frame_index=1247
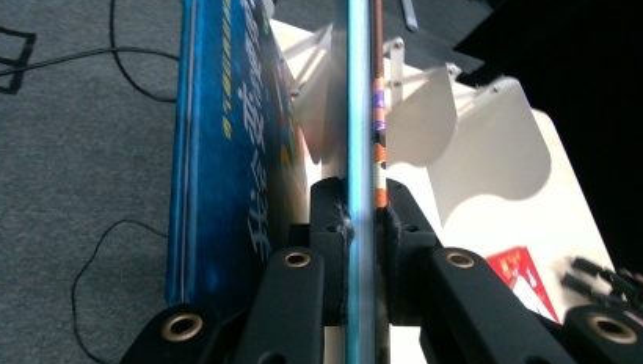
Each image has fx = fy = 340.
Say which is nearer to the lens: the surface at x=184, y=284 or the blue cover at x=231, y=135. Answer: Of the surface at x=184, y=284 and the blue cover at x=231, y=135, the lower depth value goes to the surface at x=184, y=284.
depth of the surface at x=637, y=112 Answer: The surface at x=637, y=112 sits 50.0 inches from the camera.
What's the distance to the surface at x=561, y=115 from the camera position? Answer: The surface at x=561, y=115 is at a depth of 60.1 inches.
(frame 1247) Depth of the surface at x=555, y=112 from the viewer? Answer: The camera is separated from the surface at x=555, y=112 by 61.0 inches.
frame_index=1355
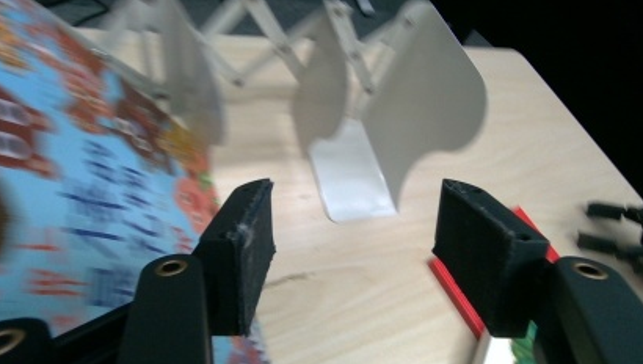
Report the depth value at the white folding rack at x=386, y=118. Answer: Looking through the camera, the white folding rack at x=386, y=118 is about 15.2 inches away.
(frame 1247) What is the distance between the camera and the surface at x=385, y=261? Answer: From where the picture was taken, the surface at x=385, y=261 is about 3.3 inches away.
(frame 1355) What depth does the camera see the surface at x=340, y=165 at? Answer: The surface at x=340, y=165 appears at a camera distance of 15.7 inches.
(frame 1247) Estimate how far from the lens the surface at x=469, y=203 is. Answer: The camera's distance to the surface at x=469, y=203 comes out to 21.3 inches.
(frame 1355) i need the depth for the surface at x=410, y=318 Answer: From the lens, the surface at x=410, y=318 is about 12.9 inches away.
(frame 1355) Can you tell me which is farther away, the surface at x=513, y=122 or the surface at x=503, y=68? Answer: Of the surface at x=513, y=122 and the surface at x=503, y=68, the one sitting further away is the surface at x=503, y=68.
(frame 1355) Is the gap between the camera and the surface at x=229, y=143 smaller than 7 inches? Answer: No.
